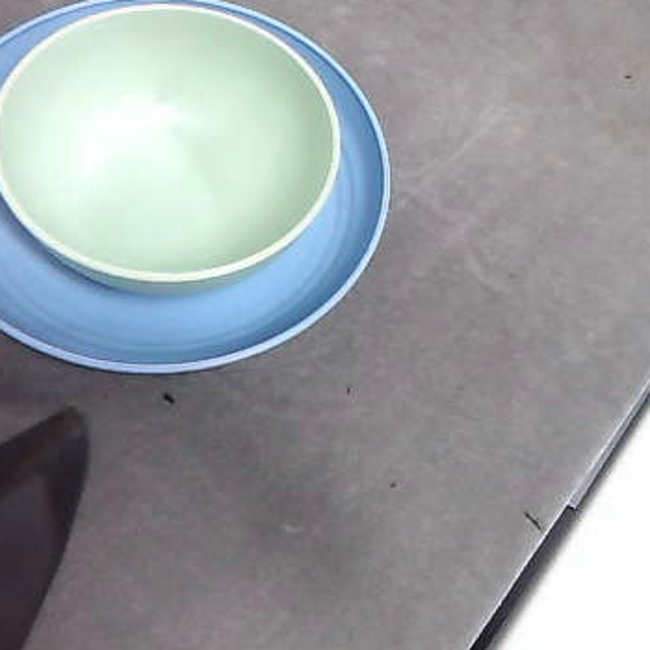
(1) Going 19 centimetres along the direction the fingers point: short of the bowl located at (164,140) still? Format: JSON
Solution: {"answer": true}
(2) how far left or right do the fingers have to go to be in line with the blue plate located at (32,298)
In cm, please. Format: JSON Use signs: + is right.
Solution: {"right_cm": -15.4}
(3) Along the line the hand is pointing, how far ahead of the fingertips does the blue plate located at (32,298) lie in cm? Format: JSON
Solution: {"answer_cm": 21.2}
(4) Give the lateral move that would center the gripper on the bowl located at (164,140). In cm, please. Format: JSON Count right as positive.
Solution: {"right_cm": -11.5}
